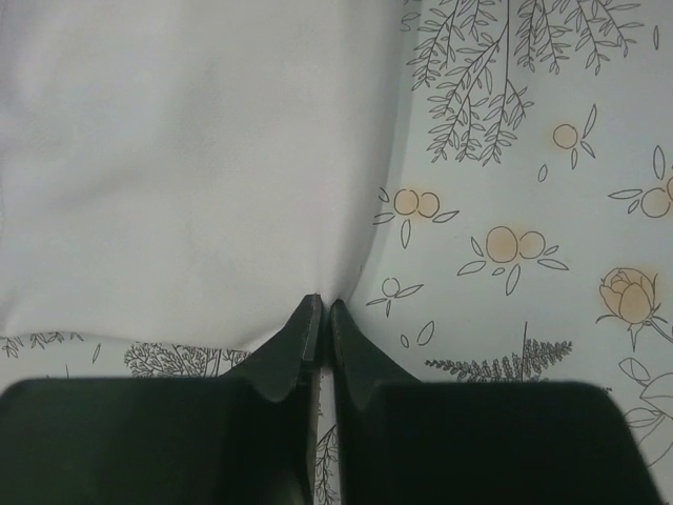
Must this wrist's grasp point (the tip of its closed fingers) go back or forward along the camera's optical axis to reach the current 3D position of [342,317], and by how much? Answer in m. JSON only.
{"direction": "back", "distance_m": 0.030}

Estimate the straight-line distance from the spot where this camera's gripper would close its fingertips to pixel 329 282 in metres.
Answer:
0.009

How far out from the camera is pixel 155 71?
0.164m

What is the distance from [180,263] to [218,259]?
0.053 ft

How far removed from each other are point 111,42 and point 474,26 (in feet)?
0.471

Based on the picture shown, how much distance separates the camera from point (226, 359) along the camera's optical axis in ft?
0.530

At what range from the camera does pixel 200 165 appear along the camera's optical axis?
16.0 centimetres

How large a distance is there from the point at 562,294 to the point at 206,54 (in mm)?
159

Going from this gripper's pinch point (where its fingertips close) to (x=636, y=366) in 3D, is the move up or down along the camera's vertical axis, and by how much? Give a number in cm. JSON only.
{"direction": "down", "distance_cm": 1.9}

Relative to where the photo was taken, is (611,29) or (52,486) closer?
(52,486)

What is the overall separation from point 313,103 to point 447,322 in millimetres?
94

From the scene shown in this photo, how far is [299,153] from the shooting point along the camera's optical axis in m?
0.155

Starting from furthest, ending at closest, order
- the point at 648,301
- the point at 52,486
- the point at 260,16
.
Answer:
the point at 260,16 → the point at 648,301 → the point at 52,486

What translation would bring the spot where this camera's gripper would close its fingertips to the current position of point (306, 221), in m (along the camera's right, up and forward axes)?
(-0.007, 0.031, 0.005)

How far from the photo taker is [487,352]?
14.5cm

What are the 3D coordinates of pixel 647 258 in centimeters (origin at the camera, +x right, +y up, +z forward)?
(10.6, -0.1, 13.6)

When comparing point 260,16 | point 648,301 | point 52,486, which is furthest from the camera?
point 260,16

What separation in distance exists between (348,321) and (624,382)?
0.099 metres

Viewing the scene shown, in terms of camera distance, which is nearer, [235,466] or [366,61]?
[235,466]

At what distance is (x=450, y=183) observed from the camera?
0.147 metres

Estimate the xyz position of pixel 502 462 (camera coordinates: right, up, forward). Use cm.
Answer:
(1.2, -1.5, 2.9)

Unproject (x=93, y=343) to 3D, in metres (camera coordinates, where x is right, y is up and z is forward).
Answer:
(-0.099, -0.037, 0.172)

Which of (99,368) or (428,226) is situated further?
(99,368)

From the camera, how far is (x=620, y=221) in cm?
13.8

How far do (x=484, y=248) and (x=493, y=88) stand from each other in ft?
0.187

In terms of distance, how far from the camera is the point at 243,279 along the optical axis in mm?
158

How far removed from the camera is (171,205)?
16.2 cm
